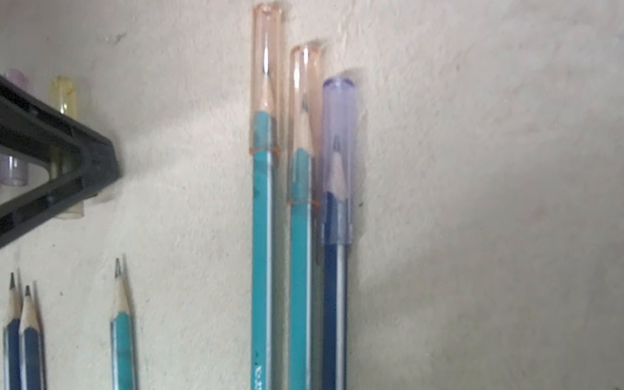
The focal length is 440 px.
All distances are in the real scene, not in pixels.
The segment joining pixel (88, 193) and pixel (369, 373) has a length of 4.4 inches.
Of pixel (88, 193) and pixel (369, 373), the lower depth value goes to pixel (369, 373).
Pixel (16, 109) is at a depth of 5.3 inches.
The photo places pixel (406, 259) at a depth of 5.0 inches.
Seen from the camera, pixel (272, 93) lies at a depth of 5.9 inches.
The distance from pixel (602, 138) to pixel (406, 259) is 2.3 inches.
